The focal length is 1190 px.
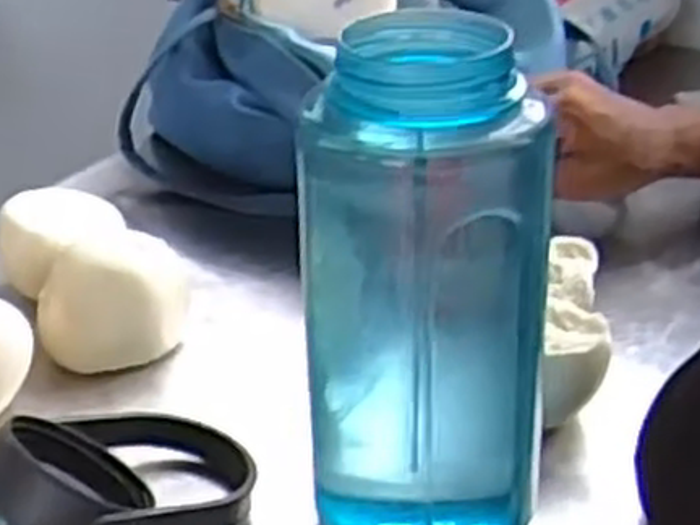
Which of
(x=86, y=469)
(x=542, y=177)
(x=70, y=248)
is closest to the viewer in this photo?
(x=542, y=177)

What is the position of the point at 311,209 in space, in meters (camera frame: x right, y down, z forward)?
(-0.015, -0.021, 0.473)

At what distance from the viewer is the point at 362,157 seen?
0.452 m

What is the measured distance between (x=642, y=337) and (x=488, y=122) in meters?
0.297

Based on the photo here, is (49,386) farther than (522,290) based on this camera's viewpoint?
Yes

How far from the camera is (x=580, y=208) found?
88.4 cm

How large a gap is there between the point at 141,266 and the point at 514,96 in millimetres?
290

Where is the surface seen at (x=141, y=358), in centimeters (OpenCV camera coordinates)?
(-11.7, 5.4, 67.6)

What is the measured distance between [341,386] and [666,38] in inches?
30.92

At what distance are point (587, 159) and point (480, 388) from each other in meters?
0.342

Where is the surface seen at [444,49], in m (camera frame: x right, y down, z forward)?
(0.036, -0.081, 0.447)

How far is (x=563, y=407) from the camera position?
1.924 ft

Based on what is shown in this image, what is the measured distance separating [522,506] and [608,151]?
32.3 cm

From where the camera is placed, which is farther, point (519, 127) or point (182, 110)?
point (182, 110)

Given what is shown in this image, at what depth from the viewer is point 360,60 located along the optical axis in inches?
18.02

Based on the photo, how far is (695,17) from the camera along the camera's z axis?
1.128 metres

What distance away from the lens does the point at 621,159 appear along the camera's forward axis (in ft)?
2.553

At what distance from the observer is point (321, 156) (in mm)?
463

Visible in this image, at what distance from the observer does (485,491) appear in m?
0.501

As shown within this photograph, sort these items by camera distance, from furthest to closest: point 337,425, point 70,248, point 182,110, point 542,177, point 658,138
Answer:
1. point 182,110
2. point 658,138
3. point 70,248
4. point 337,425
5. point 542,177

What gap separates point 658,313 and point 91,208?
0.355 metres

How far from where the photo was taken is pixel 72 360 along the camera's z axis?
66.6cm
